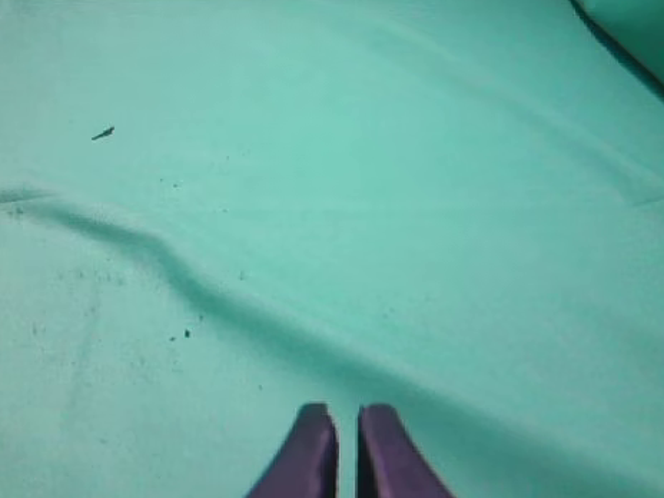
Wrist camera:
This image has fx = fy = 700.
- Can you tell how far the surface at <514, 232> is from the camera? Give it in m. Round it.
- 0.37 m
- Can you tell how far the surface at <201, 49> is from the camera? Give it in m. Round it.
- 0.55 m
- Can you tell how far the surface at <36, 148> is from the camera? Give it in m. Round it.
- 0.44 m
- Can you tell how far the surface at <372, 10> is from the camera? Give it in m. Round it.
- 0.60 m
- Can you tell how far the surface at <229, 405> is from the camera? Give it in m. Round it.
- 0.28 m
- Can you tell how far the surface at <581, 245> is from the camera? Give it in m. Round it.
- 0.36 m
